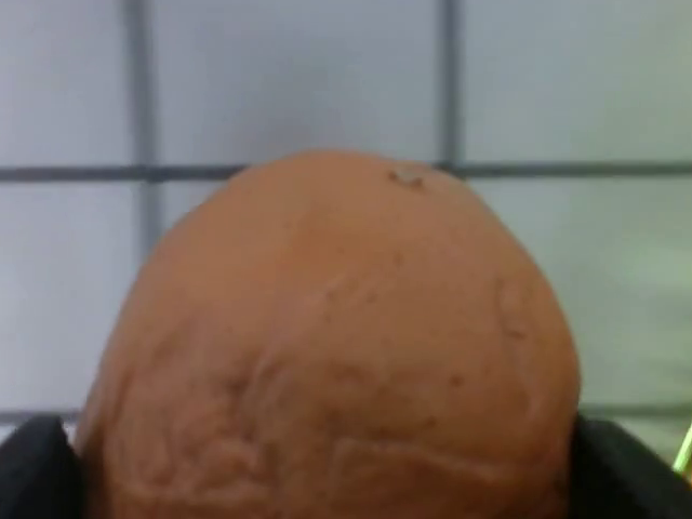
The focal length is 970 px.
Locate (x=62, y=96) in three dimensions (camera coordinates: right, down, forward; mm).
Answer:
(-46, -26, 155)

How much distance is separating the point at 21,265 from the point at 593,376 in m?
0.098

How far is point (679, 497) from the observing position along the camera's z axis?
0.098 metres

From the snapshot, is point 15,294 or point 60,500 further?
point 15,294

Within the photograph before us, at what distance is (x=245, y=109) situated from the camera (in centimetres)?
15.8

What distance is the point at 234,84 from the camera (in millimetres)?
157

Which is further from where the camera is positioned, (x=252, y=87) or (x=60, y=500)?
(x=252, y=87)

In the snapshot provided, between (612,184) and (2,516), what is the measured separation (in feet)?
0.371

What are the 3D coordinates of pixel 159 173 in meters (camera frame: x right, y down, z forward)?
(-0.030, -0.014, 0.158)

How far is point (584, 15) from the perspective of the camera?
16.0 cm

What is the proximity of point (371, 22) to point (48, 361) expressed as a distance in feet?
0.254

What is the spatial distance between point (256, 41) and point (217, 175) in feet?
0.074

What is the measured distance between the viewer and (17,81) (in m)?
0.154

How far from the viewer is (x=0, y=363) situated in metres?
0.162

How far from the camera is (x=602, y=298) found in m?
0.168

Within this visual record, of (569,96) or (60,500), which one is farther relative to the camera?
(569,96)

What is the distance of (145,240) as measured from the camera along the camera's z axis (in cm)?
16.0

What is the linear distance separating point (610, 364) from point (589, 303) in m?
0.012

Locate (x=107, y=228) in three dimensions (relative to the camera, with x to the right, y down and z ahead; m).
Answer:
(-0.039, -0.005, 0.159)

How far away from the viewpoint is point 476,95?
0.525ft

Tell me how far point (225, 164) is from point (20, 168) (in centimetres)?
3.3
